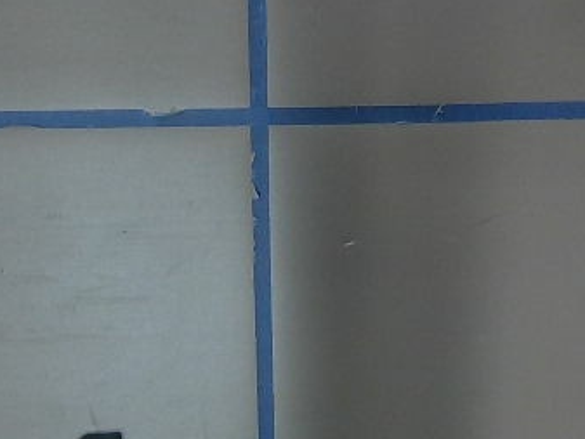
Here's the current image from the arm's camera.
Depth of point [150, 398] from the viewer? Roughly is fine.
48 cm
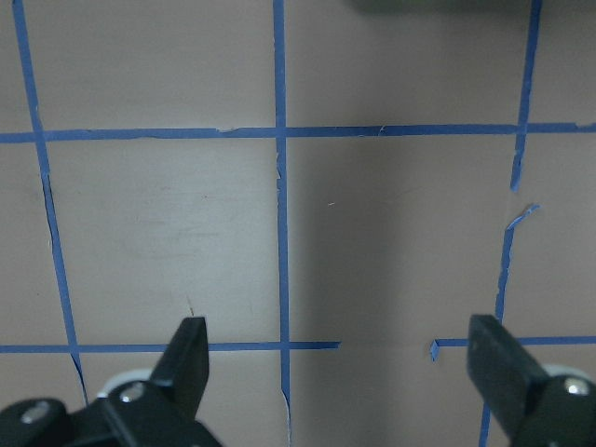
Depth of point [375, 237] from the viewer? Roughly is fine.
46 cm
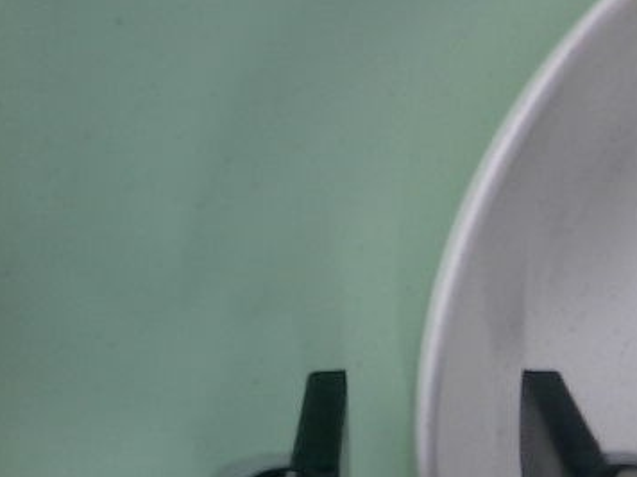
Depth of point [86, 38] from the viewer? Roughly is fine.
15 cm
